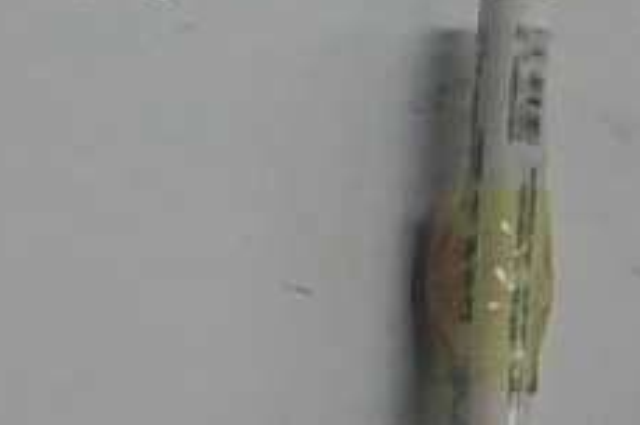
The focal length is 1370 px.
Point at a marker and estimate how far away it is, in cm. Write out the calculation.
Location: (504, 199)
Opposite edges: (469, 265), (548, 269)
Apparent size = sqrt((548 - 469)^2 + (269 - 265)^2) = 79 px
Actual size: about 1.8 cm
Depth = focal length * actual size / apparent size = 1370 * 1.8 / 79 = 31.2 cm
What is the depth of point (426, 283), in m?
0.305
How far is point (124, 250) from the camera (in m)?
0.288
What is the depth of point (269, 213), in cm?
29.8
